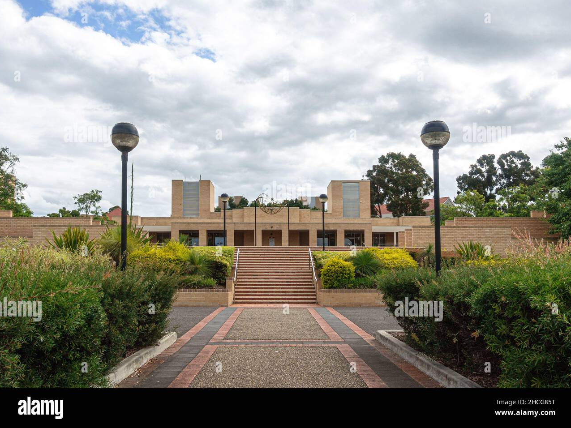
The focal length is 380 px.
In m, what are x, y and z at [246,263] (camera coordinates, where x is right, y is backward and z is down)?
(-2.06, -19.87, 2.58)

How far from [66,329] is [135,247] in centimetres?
1250

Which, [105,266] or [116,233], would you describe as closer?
[105,266]

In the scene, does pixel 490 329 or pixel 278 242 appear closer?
pixel 490 329

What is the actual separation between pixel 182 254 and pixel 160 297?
9517 millimetres

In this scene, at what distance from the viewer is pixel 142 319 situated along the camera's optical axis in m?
6.03

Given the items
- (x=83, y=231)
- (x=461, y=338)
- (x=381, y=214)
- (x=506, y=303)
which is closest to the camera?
(x=506, y=303)

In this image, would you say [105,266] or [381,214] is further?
[381,214]

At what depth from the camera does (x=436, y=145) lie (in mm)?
7292

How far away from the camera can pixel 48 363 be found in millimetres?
3291

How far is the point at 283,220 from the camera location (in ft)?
127

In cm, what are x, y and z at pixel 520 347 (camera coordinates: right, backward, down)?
(205, -331, 117)

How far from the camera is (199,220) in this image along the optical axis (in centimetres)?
4025

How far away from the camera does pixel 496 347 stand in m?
3.56

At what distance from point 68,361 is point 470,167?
6118cm

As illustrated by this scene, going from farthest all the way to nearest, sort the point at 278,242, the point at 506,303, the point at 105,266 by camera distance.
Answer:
the point at 278,242 → the point at 105,266 → the point at 506,303

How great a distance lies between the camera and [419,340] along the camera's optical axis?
19.5 feet

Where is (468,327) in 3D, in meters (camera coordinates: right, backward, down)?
(2.11, -4.37, 1.31)

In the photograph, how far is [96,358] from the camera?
12.4 feet

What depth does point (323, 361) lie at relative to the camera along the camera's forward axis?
5967 mm

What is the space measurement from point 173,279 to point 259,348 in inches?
79.2

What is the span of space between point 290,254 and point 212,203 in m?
26.5

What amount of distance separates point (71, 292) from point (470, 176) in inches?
2385
